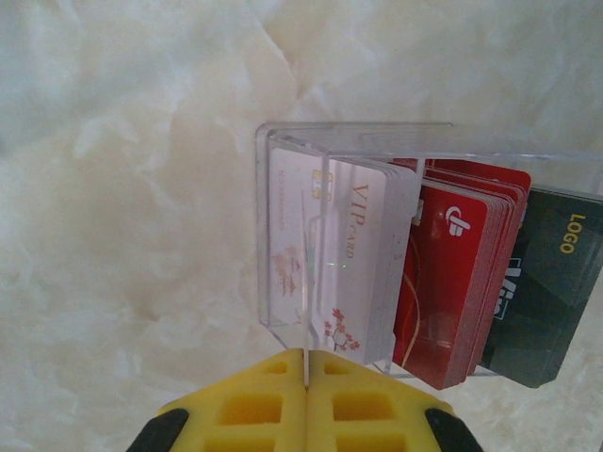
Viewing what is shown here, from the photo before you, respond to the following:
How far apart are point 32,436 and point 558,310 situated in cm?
26.3

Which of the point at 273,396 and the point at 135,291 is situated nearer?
the point at 273,396

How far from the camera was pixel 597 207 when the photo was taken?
12.6 cm

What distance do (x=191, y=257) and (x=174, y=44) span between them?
3.61 inches

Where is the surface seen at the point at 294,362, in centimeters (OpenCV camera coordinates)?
(-0.2, 2.9, 8.2)

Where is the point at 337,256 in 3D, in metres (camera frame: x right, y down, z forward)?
(0.014, 0.010, 0.146)

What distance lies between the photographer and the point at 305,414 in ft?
0.204

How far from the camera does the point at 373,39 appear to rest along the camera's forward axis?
156mm

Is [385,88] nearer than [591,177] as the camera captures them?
Yes

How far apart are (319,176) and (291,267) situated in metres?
0.049

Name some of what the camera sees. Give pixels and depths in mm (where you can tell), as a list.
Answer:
- clear plastic box (353, 129)
- dark card (551, 282): 141 mm
- white VIP card (349, 254): 143 mm

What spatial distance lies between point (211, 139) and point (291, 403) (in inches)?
4.76

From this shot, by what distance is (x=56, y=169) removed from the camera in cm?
14.8

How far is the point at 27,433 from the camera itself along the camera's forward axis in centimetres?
19.6

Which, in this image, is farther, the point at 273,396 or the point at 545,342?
the point at 545,342

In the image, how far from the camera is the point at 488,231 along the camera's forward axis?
0.412 ft

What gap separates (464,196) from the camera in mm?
126

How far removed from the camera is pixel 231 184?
0.548 feet
